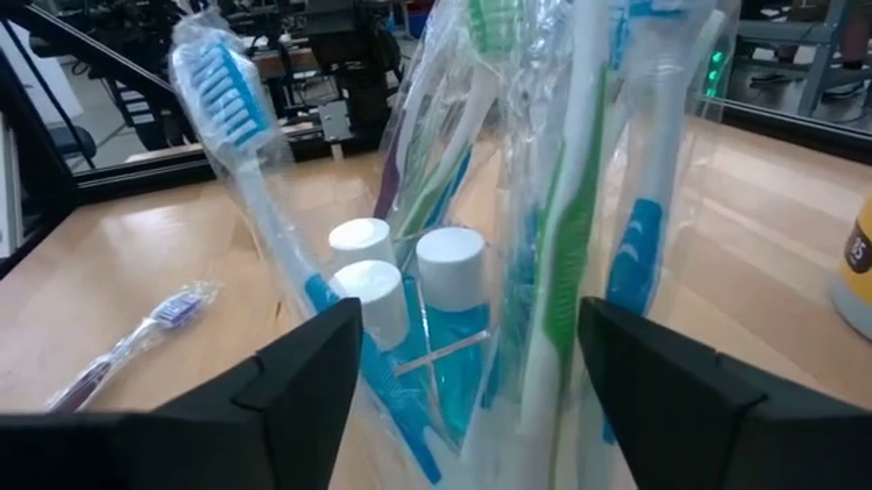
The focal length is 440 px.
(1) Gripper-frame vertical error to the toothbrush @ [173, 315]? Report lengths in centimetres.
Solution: 8.4 cm down
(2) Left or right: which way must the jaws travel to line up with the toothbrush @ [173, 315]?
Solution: left
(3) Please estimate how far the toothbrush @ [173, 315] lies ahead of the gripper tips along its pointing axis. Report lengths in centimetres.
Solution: 14.5 cm
